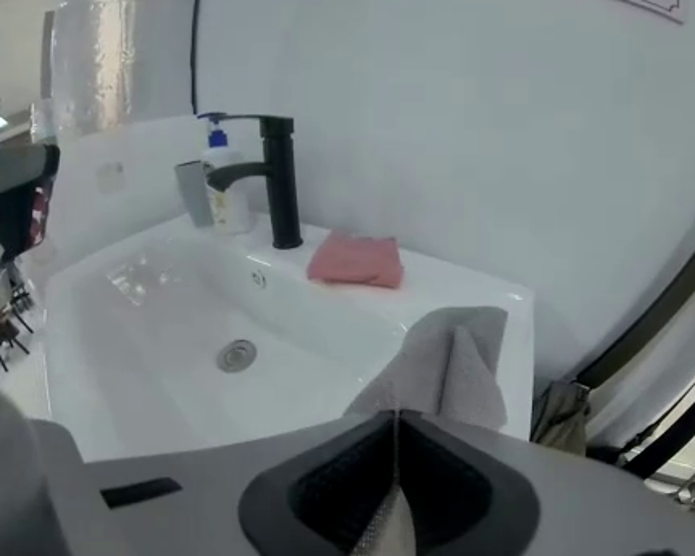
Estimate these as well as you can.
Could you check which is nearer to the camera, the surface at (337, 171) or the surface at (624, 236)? the surface at (624, 236)
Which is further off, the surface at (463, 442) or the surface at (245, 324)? the surface at (245, 324)
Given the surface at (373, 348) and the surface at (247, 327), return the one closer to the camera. the surface at (373, 348)
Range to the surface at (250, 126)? approximately 467 millimeters
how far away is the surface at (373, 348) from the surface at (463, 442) approximately 203 millimeters
